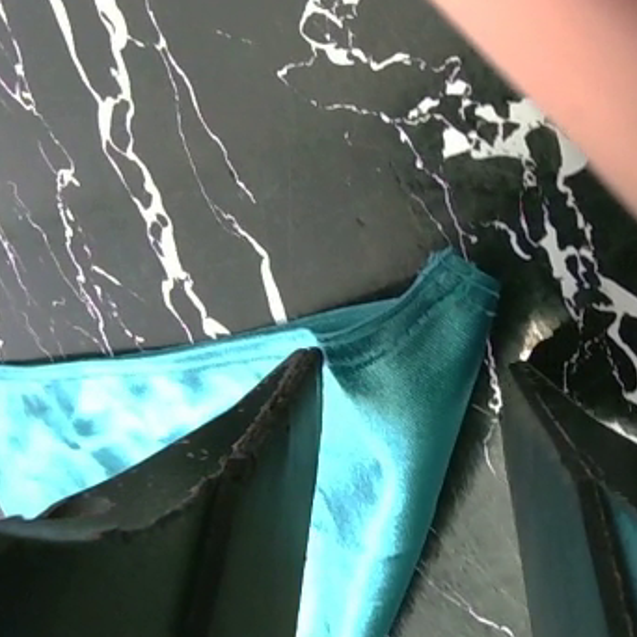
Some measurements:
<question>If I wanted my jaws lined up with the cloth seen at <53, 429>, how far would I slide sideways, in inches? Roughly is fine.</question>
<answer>left by 7 in</answer>
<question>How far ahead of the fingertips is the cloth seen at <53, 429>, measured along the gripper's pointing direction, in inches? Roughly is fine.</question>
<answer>4 in</answer>
